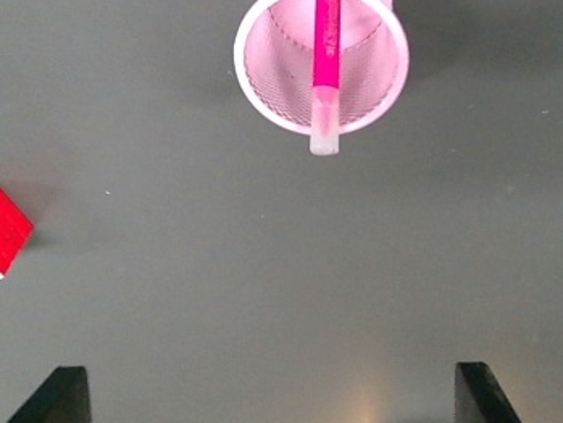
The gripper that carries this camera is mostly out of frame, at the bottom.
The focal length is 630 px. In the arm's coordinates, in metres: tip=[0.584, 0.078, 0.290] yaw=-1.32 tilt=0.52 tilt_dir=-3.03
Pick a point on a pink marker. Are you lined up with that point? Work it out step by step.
Pink marker: at (325, 71)
Spot straight below the gripper: (325, 54)
Gap right in the picture ≈ 0.000 m
Gap up in the picture ≈ -0.007 m
Picture right, in the arm's axes = (cos(yaw), sin(yaw)) = (cos(-1.32), sin(-1.32)) = (0.248, -0.969)
Picture up, in the arm's axes = (-sin(yaw), cos(yaw)) = (0.969, 0.248)
Move = gap right × picture right + gap up × picture up = 0.000 × (0.248, -0.969) + (-0.007) × (0.969, 0.248) = (-0.007, -0.002) m
New position = tip + move = (0.584, 0.078) + (-0.007, -0.002) = (0.577, 0.076) m
Length of the move = √((-0.007)² + (-0.002)²) = 0.007 m
Lined up (within 0.02 m)? 0.007 < 0.02, so yes
